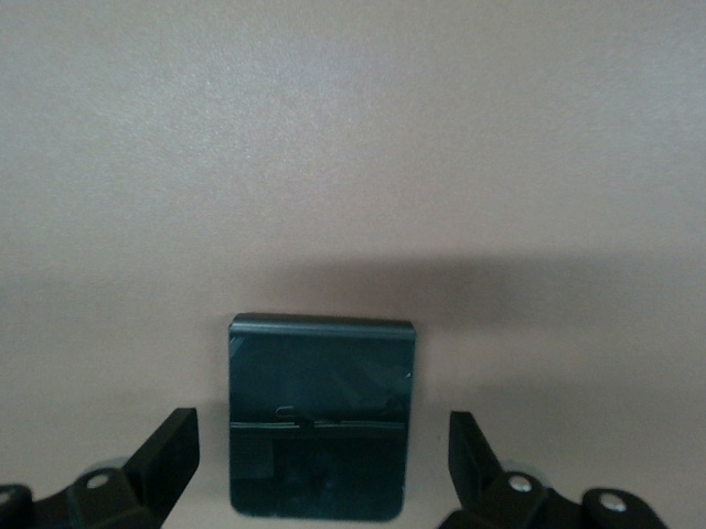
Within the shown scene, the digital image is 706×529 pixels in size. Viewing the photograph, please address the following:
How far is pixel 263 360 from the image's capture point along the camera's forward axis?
16.5 centimetres

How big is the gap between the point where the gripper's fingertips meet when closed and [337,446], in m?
0.015

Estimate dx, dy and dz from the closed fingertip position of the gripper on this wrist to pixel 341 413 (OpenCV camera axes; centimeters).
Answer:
(0.5, -0.1, 0.5)

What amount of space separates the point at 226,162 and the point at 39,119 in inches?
3.00

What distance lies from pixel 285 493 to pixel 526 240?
14.3 cm

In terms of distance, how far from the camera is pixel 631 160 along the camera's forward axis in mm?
170

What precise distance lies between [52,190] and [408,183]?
0.474 feet

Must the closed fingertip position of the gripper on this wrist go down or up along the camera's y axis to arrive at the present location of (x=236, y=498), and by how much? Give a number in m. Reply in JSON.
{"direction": "down", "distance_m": 0.035}

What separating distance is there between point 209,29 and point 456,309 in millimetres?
148

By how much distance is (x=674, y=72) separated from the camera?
165 mm

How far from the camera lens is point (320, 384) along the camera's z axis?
0.167m

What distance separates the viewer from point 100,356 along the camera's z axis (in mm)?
181

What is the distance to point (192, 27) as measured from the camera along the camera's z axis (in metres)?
0.163

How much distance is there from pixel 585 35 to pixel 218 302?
0.180 m

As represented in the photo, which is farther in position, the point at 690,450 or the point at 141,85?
the point at 690,450

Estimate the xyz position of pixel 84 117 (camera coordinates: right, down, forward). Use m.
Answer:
(-0.108, -0.059, 0.168)

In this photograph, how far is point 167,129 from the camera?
0.169 m

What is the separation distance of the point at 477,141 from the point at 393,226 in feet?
0.155

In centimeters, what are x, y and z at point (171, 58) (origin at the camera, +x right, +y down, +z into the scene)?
(-7.2, -8.1, 16.5)

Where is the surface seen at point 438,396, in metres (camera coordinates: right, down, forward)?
(0.036, 0.056, 0.184)

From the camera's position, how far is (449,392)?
0.184 metres

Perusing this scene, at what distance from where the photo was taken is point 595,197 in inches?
6.76

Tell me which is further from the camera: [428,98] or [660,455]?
[660,455]

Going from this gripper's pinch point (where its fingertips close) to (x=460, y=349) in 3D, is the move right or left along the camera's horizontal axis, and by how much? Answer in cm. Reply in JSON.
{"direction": "right", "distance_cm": 5.5}
